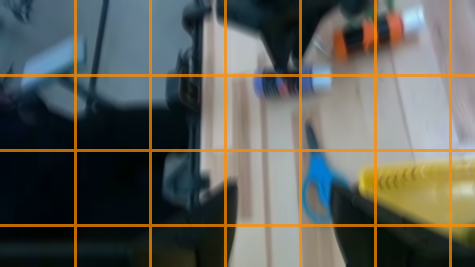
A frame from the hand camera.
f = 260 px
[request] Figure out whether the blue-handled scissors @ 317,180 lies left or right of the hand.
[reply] Right
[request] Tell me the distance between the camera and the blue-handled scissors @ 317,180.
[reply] 310mm
